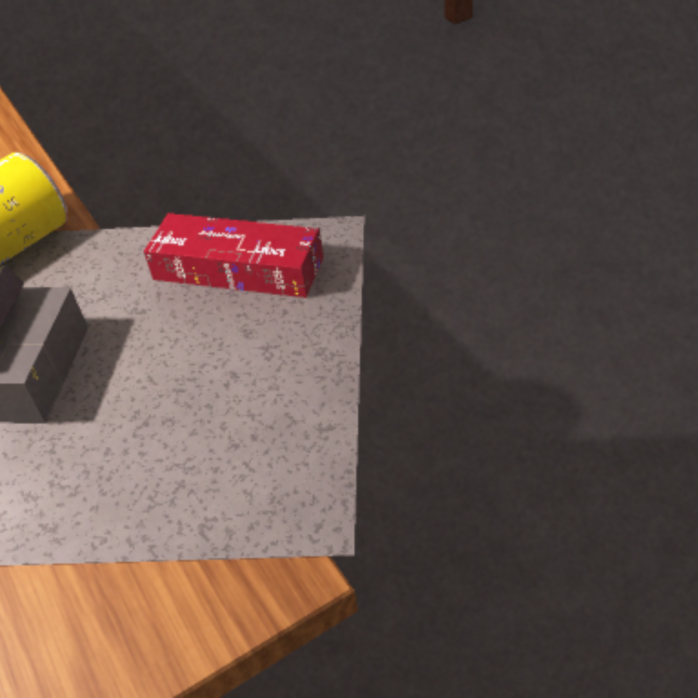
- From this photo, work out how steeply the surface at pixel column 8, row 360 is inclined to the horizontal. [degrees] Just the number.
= 0
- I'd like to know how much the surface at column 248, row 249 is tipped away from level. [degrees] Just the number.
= 0
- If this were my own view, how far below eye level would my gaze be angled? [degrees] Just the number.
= 46
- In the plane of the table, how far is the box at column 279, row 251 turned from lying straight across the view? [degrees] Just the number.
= 15
